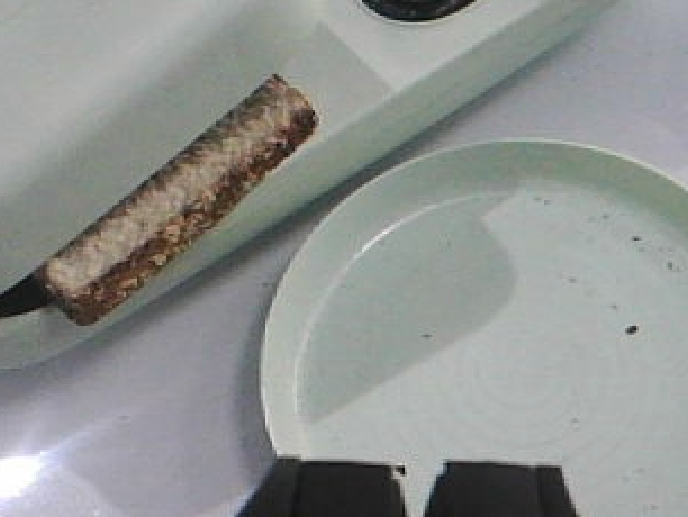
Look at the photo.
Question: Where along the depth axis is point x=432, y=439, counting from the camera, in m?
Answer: 0.384 metres

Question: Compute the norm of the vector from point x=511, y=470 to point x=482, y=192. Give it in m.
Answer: 0.330 metres

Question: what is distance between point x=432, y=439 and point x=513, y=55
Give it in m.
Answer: 0.155 metres

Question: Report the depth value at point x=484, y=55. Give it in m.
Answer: 0.417 metres

